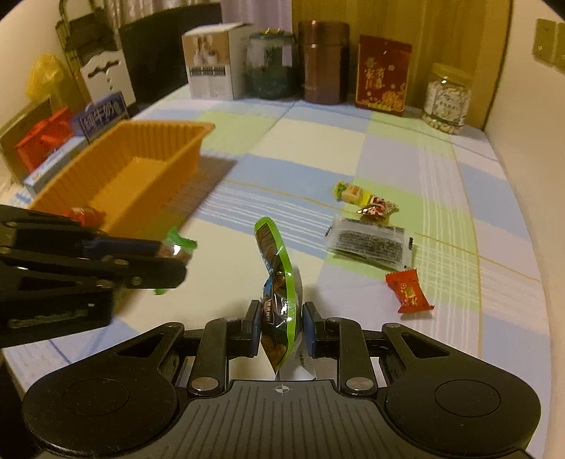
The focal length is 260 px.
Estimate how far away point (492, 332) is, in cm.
18.8
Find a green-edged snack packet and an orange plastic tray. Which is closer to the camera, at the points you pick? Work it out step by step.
Green-edged snack packet: pixel (281, 308), depth ≈ 13.0 cm
Orange plastic tray: pixel (136, 168), depth ≈ 38.7 cm
Compare the depths: 13.0 < 38.7
Closer: green-edged snack packet
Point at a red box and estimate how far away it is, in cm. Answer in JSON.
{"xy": [383, 61], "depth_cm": 39.9}
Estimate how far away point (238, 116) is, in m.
0.491
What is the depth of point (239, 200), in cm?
31.9
